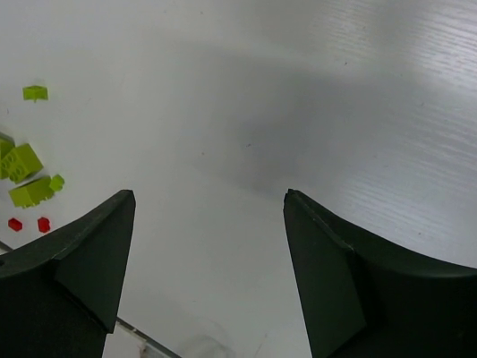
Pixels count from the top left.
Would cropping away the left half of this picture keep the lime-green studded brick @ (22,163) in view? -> no
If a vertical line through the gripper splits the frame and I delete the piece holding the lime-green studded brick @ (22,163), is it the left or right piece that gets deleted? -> left
